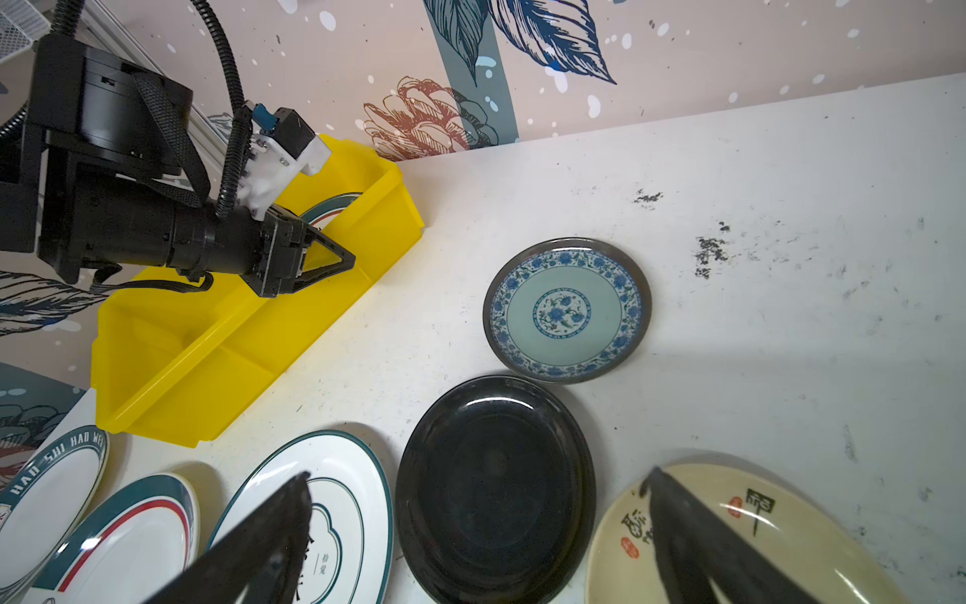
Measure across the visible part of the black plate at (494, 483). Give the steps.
Real span: about 14.9 cm
Edges: (396, 488), (595, 490)
Span in pixels = sqrt((595 - 396)^2 + (490 - 488)^2) = 199 px
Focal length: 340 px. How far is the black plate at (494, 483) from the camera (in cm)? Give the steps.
Distance from the camera = focal length * real span / span in pixels = 340 * 14.9 / 199 = 25.5 cm
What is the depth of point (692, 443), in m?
0.23
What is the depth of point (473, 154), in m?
0.54
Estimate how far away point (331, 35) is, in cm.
49.6
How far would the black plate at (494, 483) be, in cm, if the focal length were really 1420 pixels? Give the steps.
Distance from the camera = focal length * real span / span in pixels = 1420 * 14.9 / 199 = 106.3 cm
